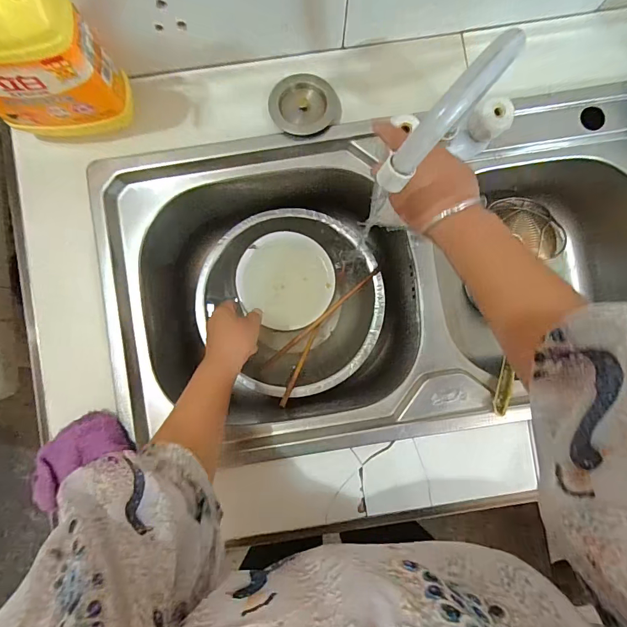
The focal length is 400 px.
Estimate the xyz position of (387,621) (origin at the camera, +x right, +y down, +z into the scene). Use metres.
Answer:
(0.040, 0.164, 0.214)

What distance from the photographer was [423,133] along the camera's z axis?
0.894 feet

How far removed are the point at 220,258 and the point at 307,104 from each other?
0.248 metres

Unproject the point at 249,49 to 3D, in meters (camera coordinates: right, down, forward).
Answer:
(-0.078, -0.320, 0.488)

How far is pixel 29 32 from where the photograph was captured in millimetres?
343

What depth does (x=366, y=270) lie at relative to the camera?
2.026ft

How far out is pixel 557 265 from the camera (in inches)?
26.33

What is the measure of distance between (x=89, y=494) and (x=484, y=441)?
1.352ft

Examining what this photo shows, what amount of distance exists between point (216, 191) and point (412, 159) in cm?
35.6

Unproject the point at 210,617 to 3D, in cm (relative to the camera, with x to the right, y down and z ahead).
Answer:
(-6.2, 18.3, 24.2)

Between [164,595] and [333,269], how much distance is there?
449 millimetres

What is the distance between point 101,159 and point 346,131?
315 millimetres

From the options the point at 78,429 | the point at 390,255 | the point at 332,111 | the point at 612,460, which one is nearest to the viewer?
the point at 612,460

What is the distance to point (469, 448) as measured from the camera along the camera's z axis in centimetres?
48.3

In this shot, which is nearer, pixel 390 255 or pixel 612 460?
pixel 612 460

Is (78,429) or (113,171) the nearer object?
(78,429)

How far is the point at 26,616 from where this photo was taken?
25.0 cm

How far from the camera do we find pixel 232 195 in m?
0.579

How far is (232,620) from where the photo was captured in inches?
9.23

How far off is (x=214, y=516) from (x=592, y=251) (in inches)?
25.47

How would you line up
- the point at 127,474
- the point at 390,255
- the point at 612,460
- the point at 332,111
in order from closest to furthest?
the point at 612,460, the point at 127,474, the point at 332,111, the point at 390,255

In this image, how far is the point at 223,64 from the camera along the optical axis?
0.495m

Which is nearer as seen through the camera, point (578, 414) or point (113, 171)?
point (578, 414)
